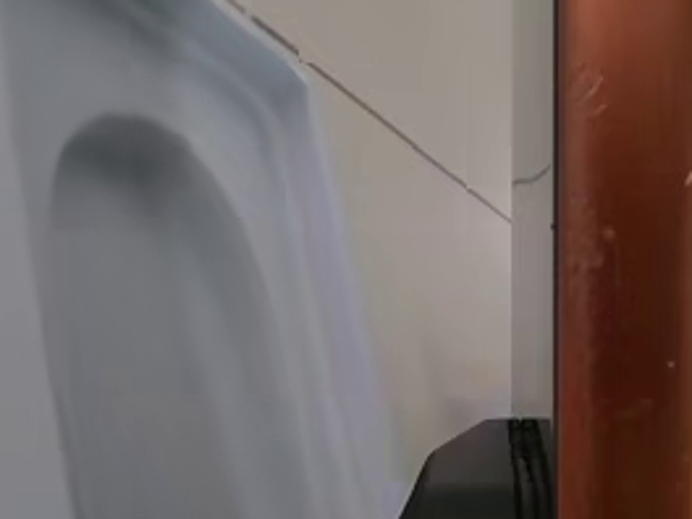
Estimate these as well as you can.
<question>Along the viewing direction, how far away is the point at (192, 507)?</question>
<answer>16.9 centimetres</answer>
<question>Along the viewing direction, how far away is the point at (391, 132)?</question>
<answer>34.7 centimetres</answer>
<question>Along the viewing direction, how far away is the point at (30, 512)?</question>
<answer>12.9 centimetres</answer>
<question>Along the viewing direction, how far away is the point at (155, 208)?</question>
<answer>19.0 centimetres</answer>
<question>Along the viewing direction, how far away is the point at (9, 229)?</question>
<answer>14.7 centimetres</answer>
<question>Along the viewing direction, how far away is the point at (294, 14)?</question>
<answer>29.1 centimetres</answer>
